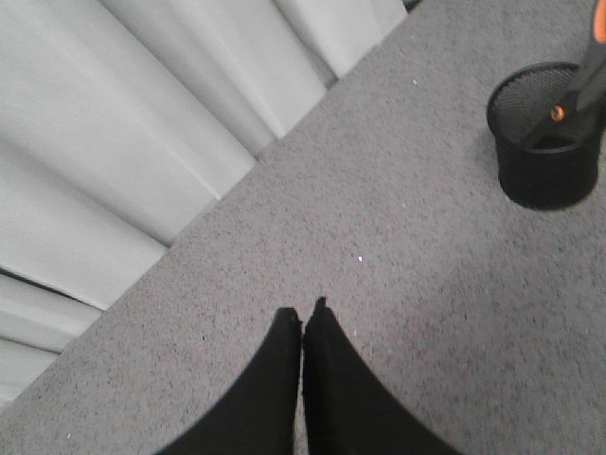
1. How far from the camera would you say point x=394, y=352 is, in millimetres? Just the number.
417
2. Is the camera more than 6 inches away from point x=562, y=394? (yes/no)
yes
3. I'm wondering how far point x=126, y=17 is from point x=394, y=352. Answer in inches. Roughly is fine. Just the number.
15
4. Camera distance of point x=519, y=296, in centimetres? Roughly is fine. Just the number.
40
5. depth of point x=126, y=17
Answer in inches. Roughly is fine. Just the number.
17
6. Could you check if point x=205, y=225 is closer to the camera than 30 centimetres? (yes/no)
no
